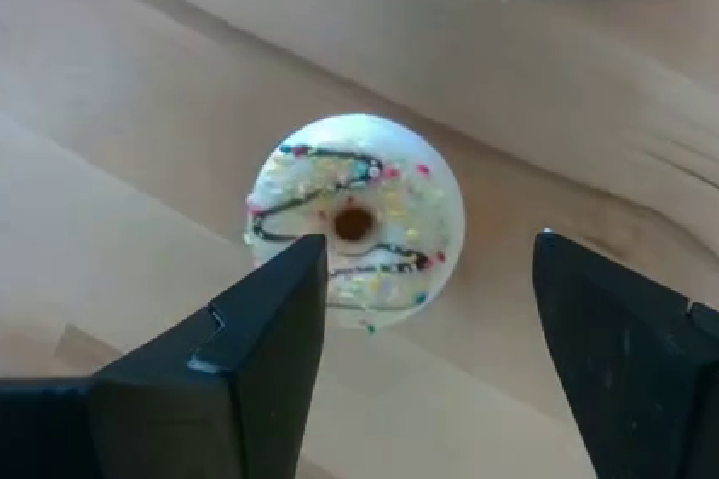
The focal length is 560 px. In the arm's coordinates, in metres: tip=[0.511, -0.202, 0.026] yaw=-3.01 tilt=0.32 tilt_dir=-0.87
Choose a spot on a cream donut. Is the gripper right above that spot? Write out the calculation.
Cream donut: at (355, 181)
Spot straight below the gripper: (448, 256)
Error right in the picture ~ -0.020 m
Error up in the picture ~ 0.016 m
Picture right, in the arm's axes = (cos(yaw), sin(yaw)) = (cos(-3.01), sin(-3.01)) = (-0.991, -0.131)
Picture up, in the arm's axes = (-sin(yaw), cos(yaw)) = (0.131, -0.991)
Move = error right * picture right + error up * picture up = -0.020 * (-0.991, -0.131) + 0.016 * (0.131, -0.991) = (0.022, -0.013) m
Target = tip + move = (0.511, -0.202) + (0.022, -0.013) = (0.533, -0.215) m
Length of the move = sqrt(0.022**2 + (-0.013)**2) = 0.026 m
Lined up (within 0.02 m)? 0.026 >= 0.02, so no
